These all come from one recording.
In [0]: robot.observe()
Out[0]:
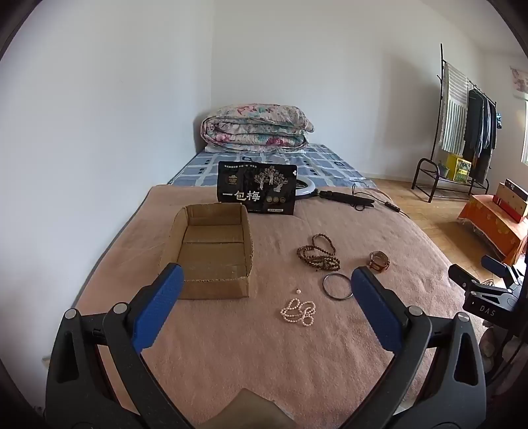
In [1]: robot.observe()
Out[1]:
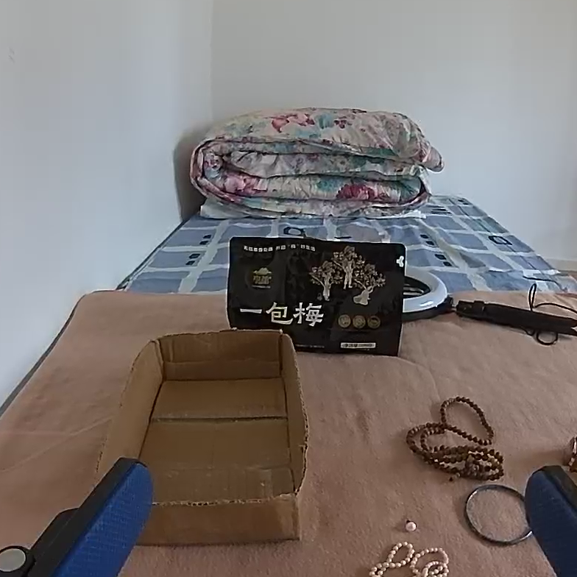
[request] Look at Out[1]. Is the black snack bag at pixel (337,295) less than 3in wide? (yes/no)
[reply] no
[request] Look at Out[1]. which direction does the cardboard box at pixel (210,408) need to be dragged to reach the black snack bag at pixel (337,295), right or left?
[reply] right
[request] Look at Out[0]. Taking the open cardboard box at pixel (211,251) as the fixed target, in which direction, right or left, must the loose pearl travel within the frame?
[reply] left
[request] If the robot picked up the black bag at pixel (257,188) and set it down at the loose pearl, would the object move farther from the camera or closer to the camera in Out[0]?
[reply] closer
